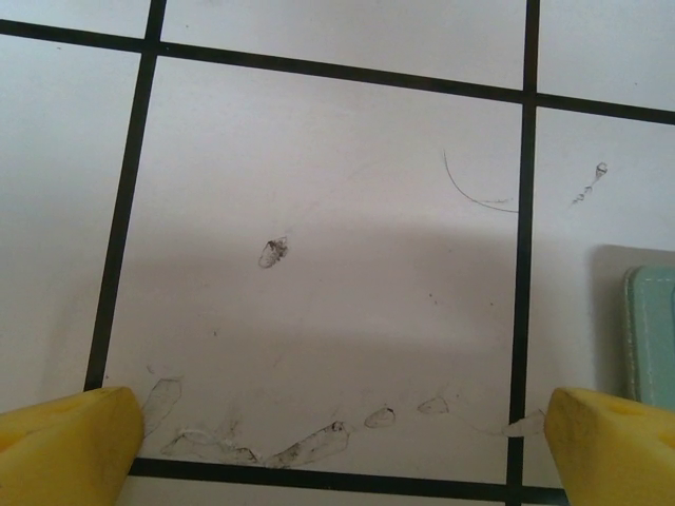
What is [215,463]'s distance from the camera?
94 mm

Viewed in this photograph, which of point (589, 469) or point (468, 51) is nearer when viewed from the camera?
point (589, 469)

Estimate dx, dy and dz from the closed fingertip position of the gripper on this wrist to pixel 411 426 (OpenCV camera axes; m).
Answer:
(0.017, 0.006, 0.004)

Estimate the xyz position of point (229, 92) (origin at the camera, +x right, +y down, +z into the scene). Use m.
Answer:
(-0.027, -0.041, 0.105)

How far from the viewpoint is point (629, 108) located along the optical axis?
11.3cm

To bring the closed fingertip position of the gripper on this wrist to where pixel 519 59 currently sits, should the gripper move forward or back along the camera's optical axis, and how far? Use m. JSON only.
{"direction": "forward", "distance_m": 0.018}

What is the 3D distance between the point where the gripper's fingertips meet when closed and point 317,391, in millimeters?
7

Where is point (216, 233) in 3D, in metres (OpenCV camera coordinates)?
(-0.029, -0.005, 0.100)

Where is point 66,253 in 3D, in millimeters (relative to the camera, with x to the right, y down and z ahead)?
(-63, 0, 97)

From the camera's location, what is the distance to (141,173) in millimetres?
101

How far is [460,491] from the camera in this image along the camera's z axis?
9.7 cm

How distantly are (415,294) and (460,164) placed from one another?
1.40 inches

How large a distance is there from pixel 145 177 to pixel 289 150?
0.04 meters

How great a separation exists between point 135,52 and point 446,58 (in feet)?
0.26

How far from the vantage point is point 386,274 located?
10.2 centimetres

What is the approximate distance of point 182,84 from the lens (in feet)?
0.34

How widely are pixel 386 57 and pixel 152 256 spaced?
0.256ft

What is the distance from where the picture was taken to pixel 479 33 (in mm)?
112

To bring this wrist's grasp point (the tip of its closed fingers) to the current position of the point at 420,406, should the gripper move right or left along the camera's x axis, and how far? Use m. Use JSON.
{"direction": "right", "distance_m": 0.019}

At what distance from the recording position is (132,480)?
0.09 m

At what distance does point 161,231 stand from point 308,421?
0.186 feet

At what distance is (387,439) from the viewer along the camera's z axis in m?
0.10

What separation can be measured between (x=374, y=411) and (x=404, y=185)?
5.6 centimetres

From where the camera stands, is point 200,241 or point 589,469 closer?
point 589,469
